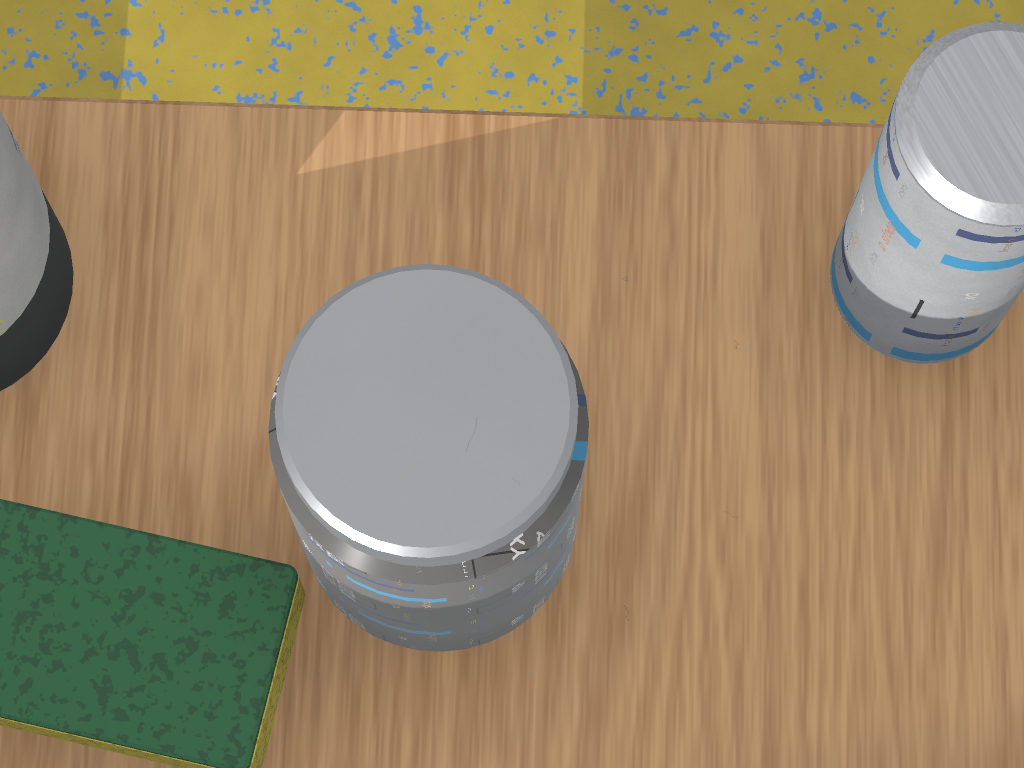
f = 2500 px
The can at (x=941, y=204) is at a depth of 60.6 centimeters.
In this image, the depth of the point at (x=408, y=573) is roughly 60.0 centimeters.
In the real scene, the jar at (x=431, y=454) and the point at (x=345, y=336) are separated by 3.6 centimeters, point to point.
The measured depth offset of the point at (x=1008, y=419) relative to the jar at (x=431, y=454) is 13.6 centimeters.
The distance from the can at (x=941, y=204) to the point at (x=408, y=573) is 15.7 centimeters.
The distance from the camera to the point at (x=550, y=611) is 71.1 centimeters.
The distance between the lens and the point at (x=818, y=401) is 72.7 centimeters.
